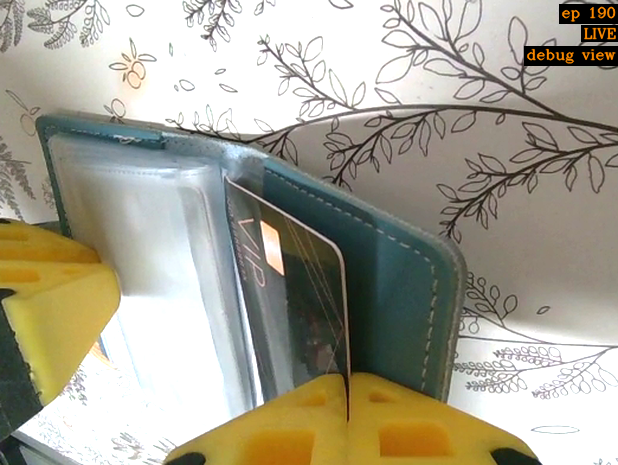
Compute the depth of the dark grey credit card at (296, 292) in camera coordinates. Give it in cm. 11.3 centimetres or so.
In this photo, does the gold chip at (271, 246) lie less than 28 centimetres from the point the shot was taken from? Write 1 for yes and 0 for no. 1
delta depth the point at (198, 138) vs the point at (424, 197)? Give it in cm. 2.7 centimetres, approximately.
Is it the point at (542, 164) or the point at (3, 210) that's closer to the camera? Looks like the point at (542, 164).
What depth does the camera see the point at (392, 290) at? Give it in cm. 9.3 centimetres, roughly.
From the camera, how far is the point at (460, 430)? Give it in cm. It's 6.7 centimetres away.
